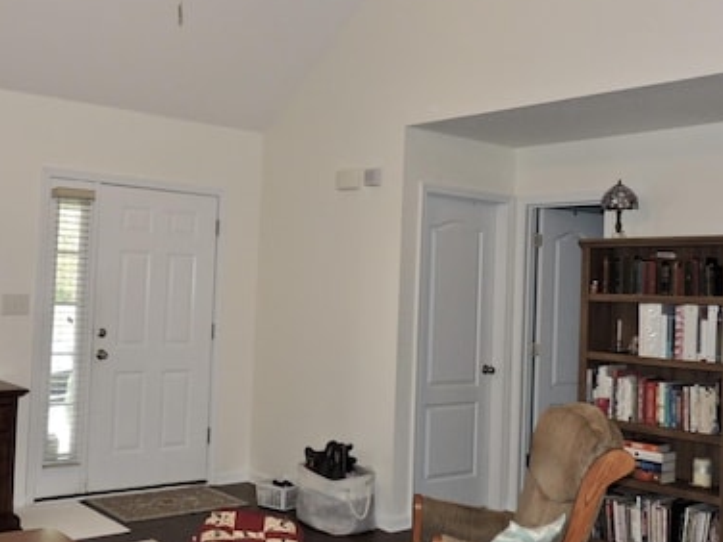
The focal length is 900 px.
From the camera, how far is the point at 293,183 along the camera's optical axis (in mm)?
6199

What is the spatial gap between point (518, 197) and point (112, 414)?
3.01m

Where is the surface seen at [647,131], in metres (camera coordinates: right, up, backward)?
(1.63, 0.80, -5.28)

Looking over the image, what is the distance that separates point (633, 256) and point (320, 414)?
2168 mm

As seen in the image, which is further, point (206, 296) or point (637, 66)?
point (206, 296)

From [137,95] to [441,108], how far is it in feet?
6.50

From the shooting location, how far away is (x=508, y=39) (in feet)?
15.8

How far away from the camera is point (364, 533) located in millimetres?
5260

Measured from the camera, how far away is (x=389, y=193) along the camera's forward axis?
17.9 feet

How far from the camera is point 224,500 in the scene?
5800 mm

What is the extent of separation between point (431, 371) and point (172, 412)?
182cm

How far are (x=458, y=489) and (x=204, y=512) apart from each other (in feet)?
5.27

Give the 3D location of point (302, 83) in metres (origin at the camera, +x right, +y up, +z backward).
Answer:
(-0.40, 1.28, -6.10)

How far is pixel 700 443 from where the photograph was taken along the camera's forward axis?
4888mm

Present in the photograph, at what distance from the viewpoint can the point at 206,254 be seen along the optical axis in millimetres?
6255

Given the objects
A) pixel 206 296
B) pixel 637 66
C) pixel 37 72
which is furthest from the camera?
pixel 206 296

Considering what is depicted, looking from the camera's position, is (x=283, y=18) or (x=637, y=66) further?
(x=283, y=18)

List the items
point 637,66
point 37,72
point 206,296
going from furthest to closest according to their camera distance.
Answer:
point 206,296 > point 37,72 > point 637,66

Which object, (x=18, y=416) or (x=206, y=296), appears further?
(x=206, y=296)

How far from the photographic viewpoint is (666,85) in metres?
4.24

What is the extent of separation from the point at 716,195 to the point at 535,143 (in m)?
1.23

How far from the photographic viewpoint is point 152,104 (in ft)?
19.1

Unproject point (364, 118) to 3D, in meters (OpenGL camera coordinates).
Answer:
(0.02, 0.96, -5.65)
